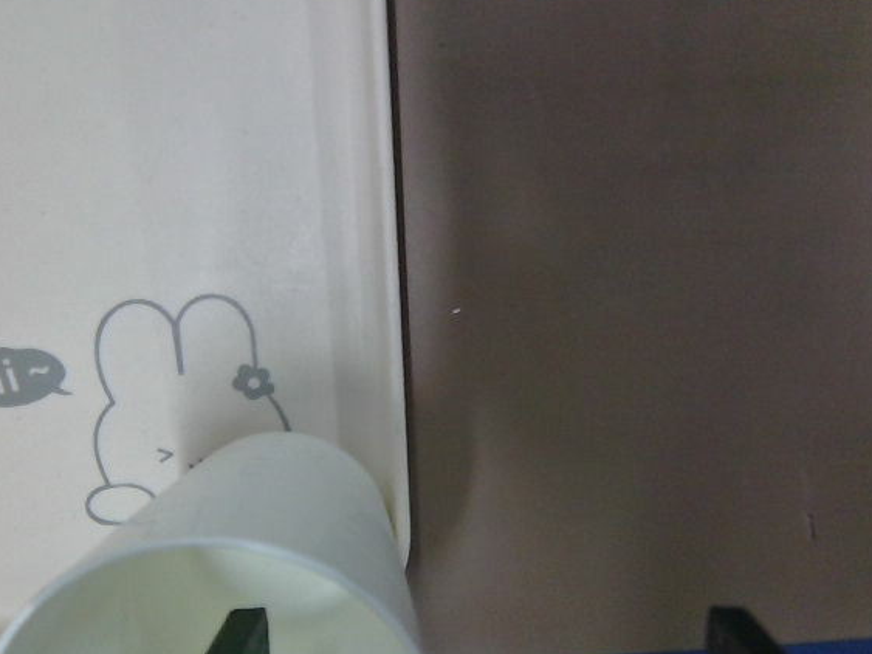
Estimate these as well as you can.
If the gripper wants to steer clear of the white cup located at <278, 524>, which way should it move laterally?
right
With respect to the image's vertical axis, is the white cup located at <278, 524> displaced down or up from the tray located at <168, 284>?
down
Name the horizontal direction in the image that the tray located at <168, 284> should be moved to align with the gripper.
right
